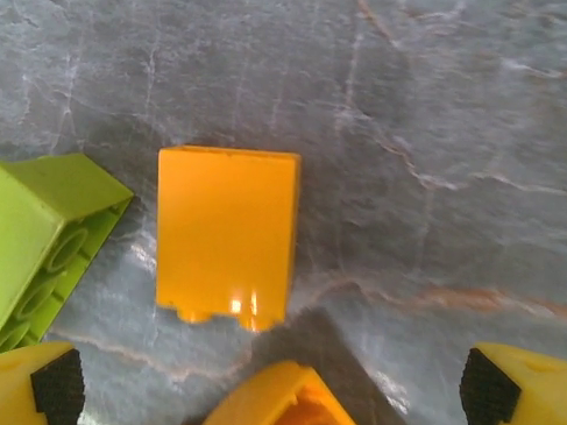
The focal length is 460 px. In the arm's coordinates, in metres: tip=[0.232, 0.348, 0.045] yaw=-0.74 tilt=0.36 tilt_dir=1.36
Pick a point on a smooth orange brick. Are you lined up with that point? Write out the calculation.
Smooth orange brick: pixel (227, 234)
Where the gripper would land: (291, 309)
Error right in the picture ≈ -0.013 m
Error up in the picture ≈ 0.023 m
Picture right, in the arm's axes = (cos(yaw), sin(yaw)) = (cos(-0.74), sin(-0.74)) = (0.738, -0.674)
Picture up, in the arm's axes = (-sin(yaw), cos(yaw)) = (0.674, 0.738)
Move = error right × picture right + error up × picture up = -0.013 × (0.738, -0.674) + 0.023 × (0.674, 0.738) = (0.006, 0.026) m
Target = tip + move = (0.232, 0.348) + (0.006, 0.026) = (0.238, 0.374) m
Distance to move = √(0.006² + 0.026²) = 0.027 m
Lined up (within 0.02 m)? 0.027 ≥ 0.02, so no
